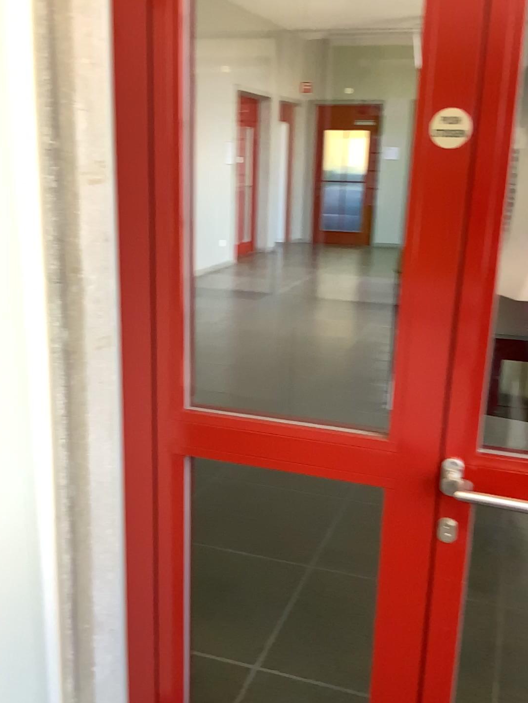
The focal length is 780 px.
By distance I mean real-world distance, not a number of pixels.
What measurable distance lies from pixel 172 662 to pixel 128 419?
1.83ft

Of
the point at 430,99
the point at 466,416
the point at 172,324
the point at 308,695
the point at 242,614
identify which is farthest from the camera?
the point at 242,614

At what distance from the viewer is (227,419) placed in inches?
59.5

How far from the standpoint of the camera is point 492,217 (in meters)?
1.22

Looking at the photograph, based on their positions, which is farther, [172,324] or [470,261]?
[172,324]

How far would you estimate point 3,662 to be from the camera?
4.96ft

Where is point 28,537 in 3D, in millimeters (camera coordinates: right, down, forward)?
(-473, 375, 1557)

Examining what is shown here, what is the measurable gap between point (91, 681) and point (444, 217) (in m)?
1.20

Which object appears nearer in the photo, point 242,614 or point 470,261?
point 470,261

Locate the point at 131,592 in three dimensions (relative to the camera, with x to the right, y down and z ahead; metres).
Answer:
(-0.27, 0.50, 1.61)

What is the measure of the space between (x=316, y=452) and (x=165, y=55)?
0.75 m

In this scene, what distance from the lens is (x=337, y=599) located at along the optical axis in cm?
285

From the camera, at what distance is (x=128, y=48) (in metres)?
1.37

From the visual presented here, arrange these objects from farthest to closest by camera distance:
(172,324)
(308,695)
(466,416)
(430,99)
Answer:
(308,695), (172,324), (466,416), (430,99)

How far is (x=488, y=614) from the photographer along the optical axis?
9.24 feet

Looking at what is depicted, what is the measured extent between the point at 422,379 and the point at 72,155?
0.73 metres

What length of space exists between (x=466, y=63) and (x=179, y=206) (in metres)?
0.54

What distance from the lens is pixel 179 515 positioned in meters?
1.58

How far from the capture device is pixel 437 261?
1.28 meters

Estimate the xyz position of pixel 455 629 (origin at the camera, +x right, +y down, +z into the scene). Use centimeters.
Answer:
(47, 68, 189)

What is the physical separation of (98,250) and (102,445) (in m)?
0.39

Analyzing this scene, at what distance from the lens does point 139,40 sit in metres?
1.36

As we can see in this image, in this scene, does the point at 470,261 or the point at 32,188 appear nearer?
the point at 470,261
